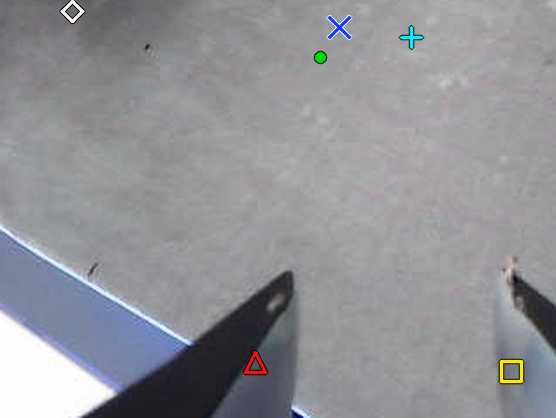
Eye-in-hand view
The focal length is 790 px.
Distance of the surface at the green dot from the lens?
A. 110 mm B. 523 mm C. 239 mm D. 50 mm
B

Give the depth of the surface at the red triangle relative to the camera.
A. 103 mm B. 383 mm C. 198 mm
A

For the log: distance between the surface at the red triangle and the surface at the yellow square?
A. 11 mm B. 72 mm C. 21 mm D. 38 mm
D

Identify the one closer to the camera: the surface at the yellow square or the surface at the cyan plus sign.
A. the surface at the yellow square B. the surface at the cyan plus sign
A

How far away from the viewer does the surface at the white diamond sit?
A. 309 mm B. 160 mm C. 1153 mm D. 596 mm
D

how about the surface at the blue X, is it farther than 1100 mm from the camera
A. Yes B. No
B

